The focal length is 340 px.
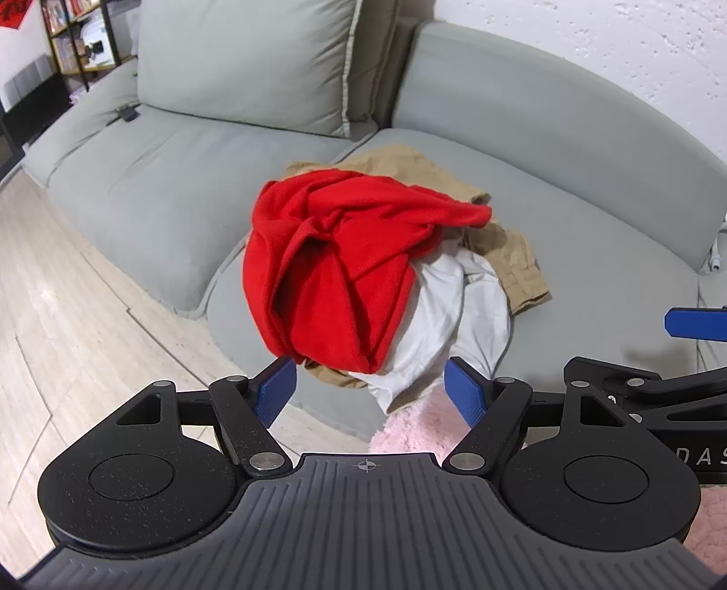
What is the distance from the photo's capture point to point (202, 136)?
0.647 metres

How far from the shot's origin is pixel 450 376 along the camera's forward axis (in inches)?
5.15

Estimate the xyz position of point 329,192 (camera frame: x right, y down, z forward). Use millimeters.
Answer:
(-44, -97, 330)

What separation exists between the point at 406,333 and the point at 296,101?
539 mm

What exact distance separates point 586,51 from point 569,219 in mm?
433

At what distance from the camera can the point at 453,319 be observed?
0.337 metres

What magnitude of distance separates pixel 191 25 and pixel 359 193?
0.742 metres

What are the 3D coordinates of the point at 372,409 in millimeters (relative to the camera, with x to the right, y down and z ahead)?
(-1, 125, 343)

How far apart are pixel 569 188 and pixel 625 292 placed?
277 mm

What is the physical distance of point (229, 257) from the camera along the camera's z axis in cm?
47.1

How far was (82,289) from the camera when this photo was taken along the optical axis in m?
0.755

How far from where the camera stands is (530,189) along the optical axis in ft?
1.986

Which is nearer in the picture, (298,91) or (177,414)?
(177,414)

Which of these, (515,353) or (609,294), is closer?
(515,353)

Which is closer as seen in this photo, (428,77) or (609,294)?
(609,294)

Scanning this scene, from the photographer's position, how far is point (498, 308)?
0.366 metres

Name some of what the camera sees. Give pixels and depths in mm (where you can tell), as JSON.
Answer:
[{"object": "floor", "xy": [59, 291]}, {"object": "back cushion", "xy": [246, 59], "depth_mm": 556}]

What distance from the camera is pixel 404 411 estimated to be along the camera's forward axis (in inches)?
11.13
